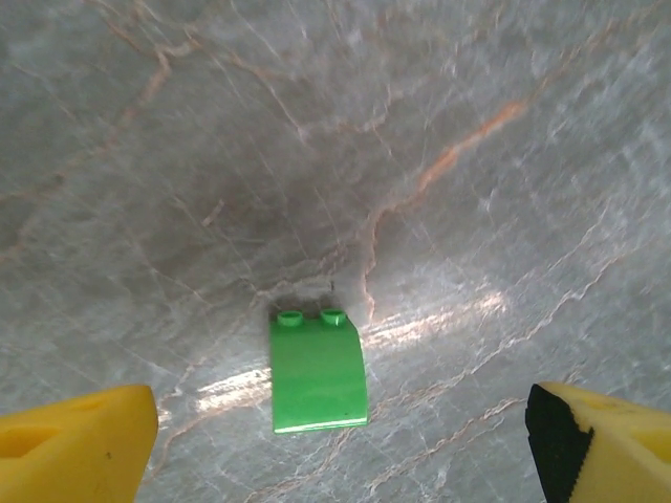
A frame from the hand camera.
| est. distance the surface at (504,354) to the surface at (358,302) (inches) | 2.8 |
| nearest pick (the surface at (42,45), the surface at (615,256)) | surface at (42,45) |
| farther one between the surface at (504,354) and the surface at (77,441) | surface at (504,354) |
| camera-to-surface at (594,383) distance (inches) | 7.4 |
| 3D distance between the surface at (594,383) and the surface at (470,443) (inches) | 2.6 |
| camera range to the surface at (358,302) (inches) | 6.5 |
